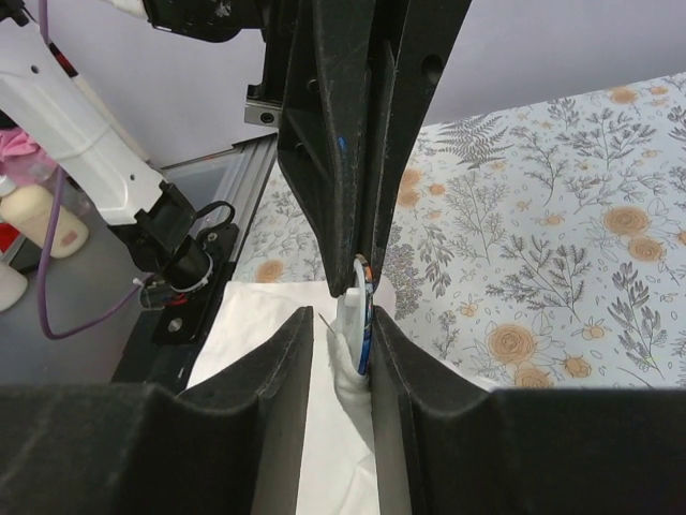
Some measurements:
larger camera distance pixel <485, 405> or pixel <545, 150>: Pixel <545, 150>.
closest to lens, pixel <214, 417> or pixel <465, 291>: Pixel <214, 417>.
which farther pixel <116, 24> vs pixel <423, 85>: Pixel <116, 24>.
pixel <61, 58> distance to camera: 684mm.
spatial distance pixel <545, 150> to pixel <116, 24>: 652mm.
